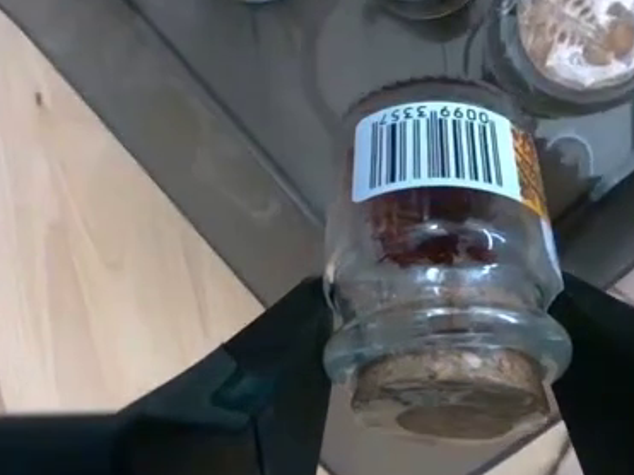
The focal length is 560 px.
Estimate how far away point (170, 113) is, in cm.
19.6
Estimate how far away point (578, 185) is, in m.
0.17
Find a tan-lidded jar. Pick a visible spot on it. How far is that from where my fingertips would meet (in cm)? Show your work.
Where the fingertips would meet: at (434, 303), depth ~ 10.9 cm
Tan-lidded jar: at (448, 351), depth ~ 7.8 cm
Ahead = object depth - fingertip depth = 7.8 - 10.9 = -3.1 cm
Right of the fingertips ~ -0.1 cm
Down from the fingertips ~ 0.2 cm
Total distance = sqrt(ahead**2 + right**2 + down**2) = sqrt((-3.1)**2 + (-0.1)**2 + 0.2**2) = 3.1 cm
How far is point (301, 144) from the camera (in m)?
0.19
